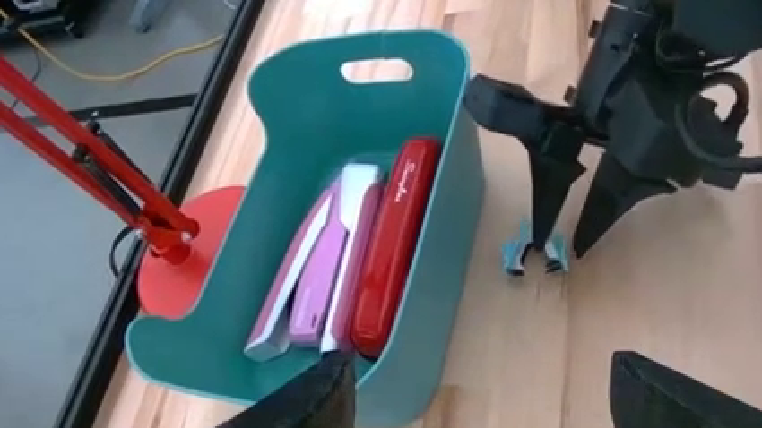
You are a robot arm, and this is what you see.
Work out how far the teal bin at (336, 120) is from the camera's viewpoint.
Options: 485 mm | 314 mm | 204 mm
485 mm

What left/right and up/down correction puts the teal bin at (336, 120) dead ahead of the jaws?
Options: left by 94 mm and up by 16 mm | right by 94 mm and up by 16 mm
left by 94 mm and up by 16 mm

